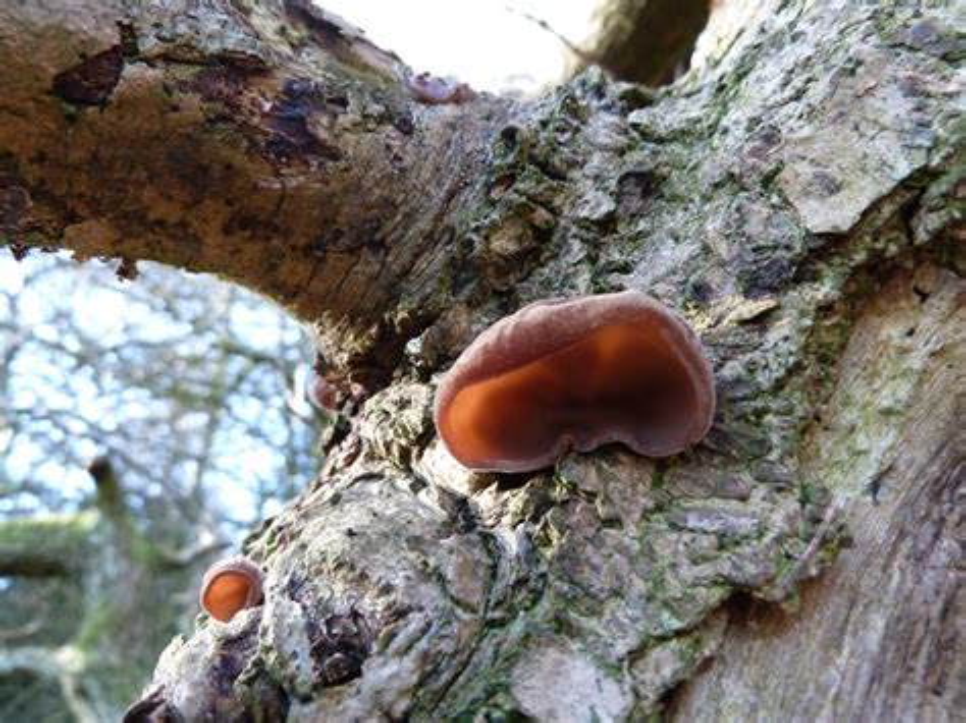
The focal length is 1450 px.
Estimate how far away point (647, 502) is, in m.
0.266
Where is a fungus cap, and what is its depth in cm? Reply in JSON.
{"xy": [577, 383], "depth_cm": 28.3}
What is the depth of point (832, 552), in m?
0.261
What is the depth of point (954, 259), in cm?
28.6
